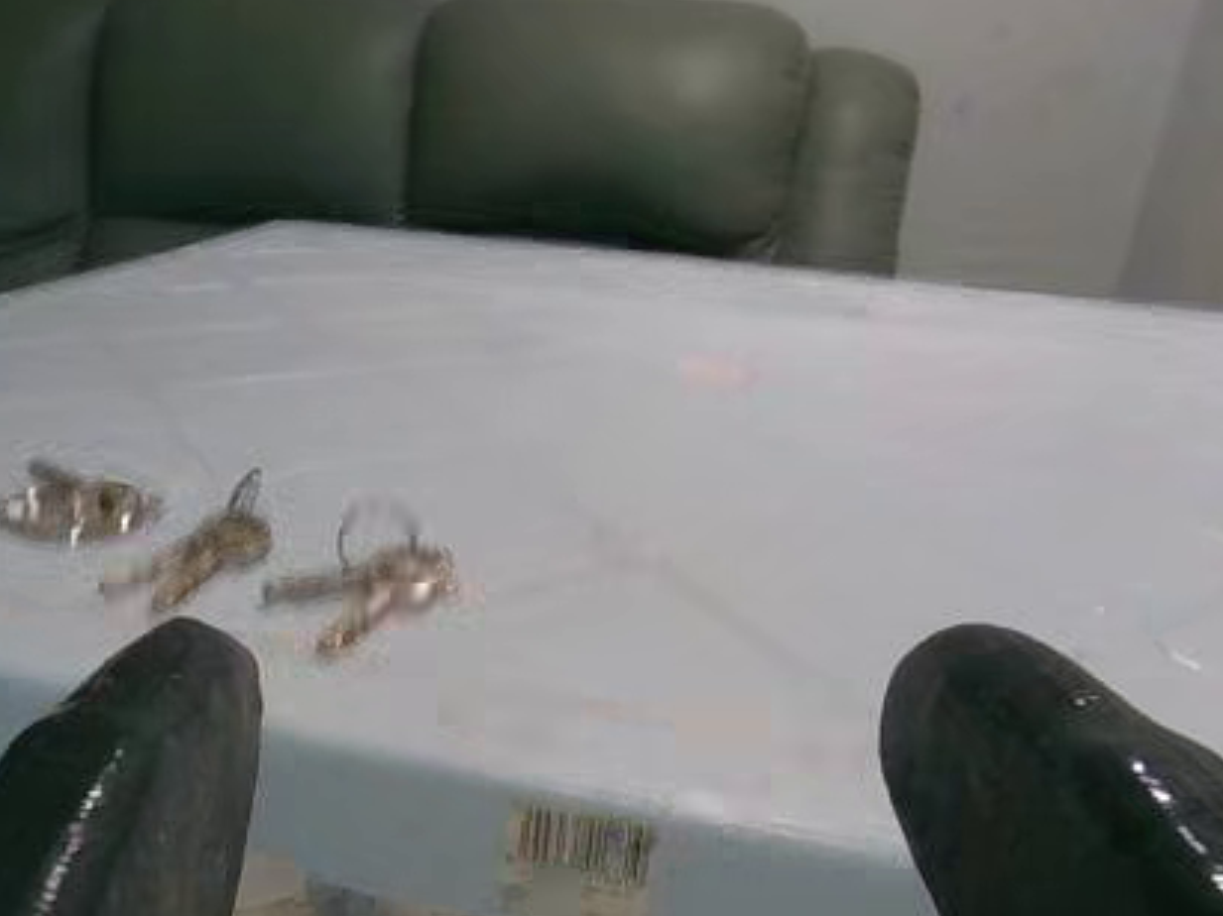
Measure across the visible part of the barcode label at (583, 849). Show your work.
Actual size: about 2.8 cm
Endpoints: (514, 838), (646, 860)
Size in the image = sqrt((646 - 514)^2 + (860 - 838)^2) = 134 px
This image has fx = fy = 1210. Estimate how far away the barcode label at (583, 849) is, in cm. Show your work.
Distance = focal length * actual size / size in the image = 1210 * 2.8 / 134 = 25.3 cm
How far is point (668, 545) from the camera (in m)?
0.365
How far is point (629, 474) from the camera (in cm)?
42.6
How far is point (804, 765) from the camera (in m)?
0.256
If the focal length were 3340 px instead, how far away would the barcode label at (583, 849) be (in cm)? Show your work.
Distance = focal length * actual size / size in the image = 3340 * 2.8 / 134 = 69.8 cm
